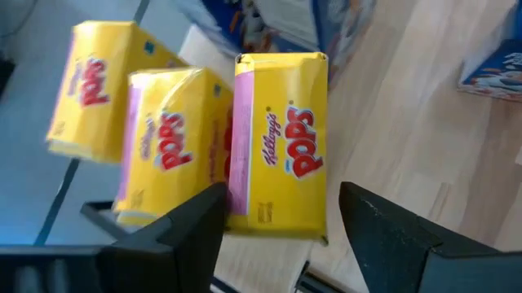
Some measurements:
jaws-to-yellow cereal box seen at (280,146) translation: 0 cm left, 2 cm up, 1 cm back
